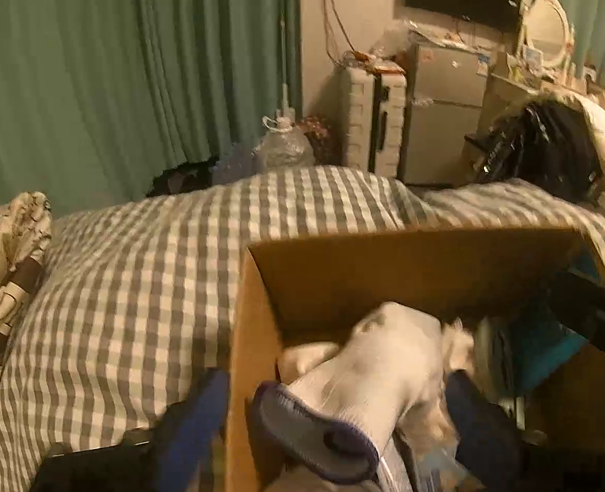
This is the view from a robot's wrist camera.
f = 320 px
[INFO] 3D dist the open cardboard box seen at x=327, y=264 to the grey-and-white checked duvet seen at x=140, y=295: 151 millimeters.
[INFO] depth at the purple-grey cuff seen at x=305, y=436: 110 millimeters.
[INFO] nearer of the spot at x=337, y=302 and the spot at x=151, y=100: The spot at x=337, y=302.
